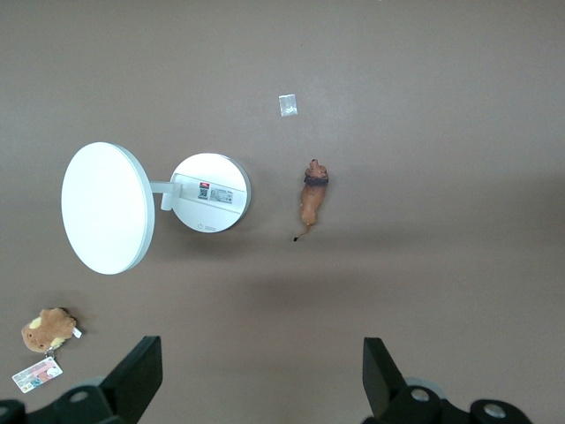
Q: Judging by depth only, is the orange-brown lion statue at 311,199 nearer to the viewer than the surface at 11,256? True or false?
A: true
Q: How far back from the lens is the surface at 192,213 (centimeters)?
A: 51 centimeters
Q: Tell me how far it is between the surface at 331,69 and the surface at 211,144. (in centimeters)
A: 21 centimeters
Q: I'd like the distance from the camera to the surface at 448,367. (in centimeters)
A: 55 centimeters
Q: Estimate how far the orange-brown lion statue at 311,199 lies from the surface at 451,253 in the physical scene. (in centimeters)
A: 24 centimeters
